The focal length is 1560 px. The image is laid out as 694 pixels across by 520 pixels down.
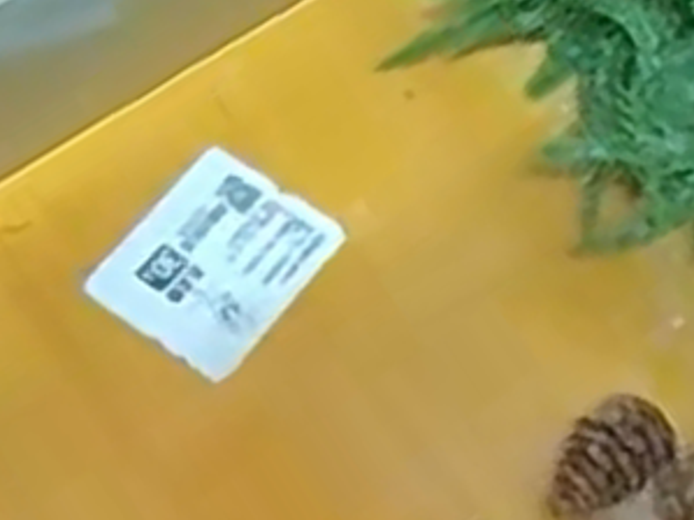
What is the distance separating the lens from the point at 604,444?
1.284 ft

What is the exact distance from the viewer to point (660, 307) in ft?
1.438

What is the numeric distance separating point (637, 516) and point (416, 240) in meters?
0.106

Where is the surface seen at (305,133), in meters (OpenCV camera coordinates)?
(-0.012, -0.037, 0.459)

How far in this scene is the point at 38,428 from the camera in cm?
44.3

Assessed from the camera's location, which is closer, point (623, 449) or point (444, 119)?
point (623, 449)

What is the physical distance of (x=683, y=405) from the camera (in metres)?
0.428

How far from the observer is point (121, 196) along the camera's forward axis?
17.45 inches

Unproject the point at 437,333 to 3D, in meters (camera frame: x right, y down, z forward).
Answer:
(0.026, 0.021, 0.451)

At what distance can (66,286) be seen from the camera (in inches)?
17.11

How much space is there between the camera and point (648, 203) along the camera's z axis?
0.404 m

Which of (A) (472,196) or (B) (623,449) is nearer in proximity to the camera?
(B) (623,449)

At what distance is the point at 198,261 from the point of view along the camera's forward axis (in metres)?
0.432

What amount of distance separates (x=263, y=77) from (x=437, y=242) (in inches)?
2.82

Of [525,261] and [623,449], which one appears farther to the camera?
[525,261]

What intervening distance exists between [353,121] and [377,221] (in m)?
0.031

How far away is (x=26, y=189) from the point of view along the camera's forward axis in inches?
17.44

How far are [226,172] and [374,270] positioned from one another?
52 millimetres

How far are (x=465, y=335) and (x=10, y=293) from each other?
0.422 ft

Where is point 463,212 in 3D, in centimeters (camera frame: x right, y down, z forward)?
(3.4, -1.4, 45.7)
